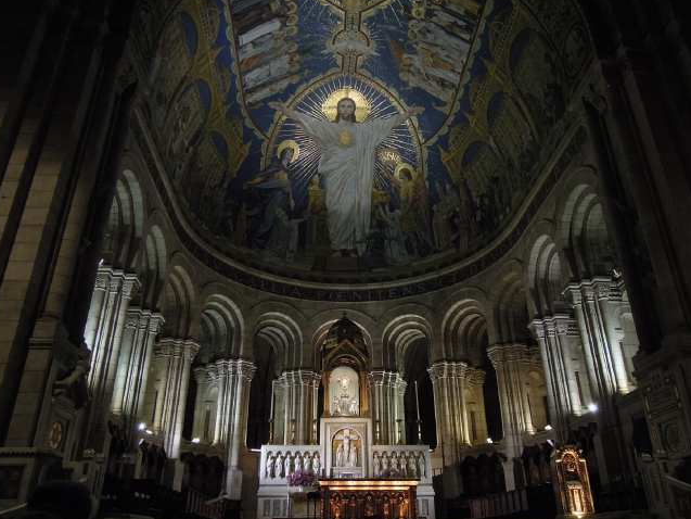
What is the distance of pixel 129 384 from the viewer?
677 inches

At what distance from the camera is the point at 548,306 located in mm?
19364

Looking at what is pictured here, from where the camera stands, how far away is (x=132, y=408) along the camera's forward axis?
55.5ft

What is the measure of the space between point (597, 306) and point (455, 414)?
818 cm

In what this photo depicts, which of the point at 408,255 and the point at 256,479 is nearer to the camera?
the point at 256,479

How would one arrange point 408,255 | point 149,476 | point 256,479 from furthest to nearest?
1. point 408,255
2. point 256,479
3. point 149,476

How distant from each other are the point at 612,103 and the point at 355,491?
11138 mm

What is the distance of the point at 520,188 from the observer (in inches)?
804

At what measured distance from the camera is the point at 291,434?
73.2 ft

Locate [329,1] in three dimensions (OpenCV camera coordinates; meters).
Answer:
(-0.57, -9.08, 19.76)

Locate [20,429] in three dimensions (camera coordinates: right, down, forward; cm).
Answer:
(-491, 256, 857)

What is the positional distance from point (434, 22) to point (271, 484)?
1704cm

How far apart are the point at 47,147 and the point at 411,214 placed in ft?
56.4

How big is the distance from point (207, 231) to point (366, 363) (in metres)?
8.06

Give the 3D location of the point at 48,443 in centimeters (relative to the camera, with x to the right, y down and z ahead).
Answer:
(-468, 290, 895)

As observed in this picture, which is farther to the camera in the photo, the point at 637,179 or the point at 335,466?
the point at 335,466

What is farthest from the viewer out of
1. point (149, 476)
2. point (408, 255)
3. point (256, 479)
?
point (408, 255)

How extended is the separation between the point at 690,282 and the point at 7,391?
466 inches

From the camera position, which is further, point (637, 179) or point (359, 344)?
point (359, 344)

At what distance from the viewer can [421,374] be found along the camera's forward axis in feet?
93.6

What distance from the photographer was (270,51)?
20601 mm

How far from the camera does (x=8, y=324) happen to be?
8969mm

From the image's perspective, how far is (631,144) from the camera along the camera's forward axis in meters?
12.2
